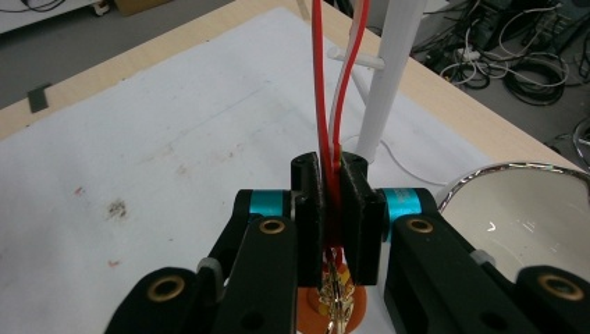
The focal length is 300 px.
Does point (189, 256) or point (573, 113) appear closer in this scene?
point (189, 256)

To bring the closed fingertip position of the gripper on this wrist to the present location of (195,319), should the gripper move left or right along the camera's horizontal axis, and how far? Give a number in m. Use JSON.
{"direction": "left", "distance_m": 0.026}

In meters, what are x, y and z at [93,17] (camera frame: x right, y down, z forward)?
(-1.010, -0.751, 1.510)

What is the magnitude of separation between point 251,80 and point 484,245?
31.1cm

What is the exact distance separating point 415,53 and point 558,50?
57.1cm

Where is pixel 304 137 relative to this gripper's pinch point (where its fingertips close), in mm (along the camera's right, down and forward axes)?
(2, -39, 225)

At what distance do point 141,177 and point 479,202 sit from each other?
1.037 feet

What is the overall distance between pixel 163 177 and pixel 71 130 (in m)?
0.145

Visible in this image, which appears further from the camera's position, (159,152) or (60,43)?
(60,43)

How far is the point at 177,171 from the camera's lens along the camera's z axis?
322mm

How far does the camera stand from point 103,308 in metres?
0.255

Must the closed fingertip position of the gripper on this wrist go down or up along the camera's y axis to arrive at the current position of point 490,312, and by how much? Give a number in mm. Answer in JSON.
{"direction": "down", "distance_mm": 16}

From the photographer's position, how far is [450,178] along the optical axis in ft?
0.994

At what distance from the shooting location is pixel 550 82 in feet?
3.900

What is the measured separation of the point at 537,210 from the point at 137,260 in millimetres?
329

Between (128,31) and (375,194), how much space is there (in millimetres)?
1714

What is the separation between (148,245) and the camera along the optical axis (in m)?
0.282

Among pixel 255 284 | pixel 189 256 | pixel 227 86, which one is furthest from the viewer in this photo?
pixel 227 86

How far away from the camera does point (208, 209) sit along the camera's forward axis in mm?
298

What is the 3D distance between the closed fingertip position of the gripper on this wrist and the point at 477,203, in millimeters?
171

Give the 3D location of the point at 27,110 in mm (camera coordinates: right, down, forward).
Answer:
(-355, -74, 399)

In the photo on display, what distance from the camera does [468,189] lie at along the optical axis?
211 millimetres

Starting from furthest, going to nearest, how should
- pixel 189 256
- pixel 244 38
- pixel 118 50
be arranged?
pixel 118 50
pixel 244 38
pixel 189 256

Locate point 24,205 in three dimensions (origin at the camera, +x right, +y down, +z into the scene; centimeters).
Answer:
(-27.9, 4.0, 31.0)

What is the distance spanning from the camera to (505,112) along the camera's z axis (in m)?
1.139

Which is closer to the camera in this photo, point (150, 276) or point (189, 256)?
point (150, 276)

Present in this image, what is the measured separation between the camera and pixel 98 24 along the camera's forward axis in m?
1.477
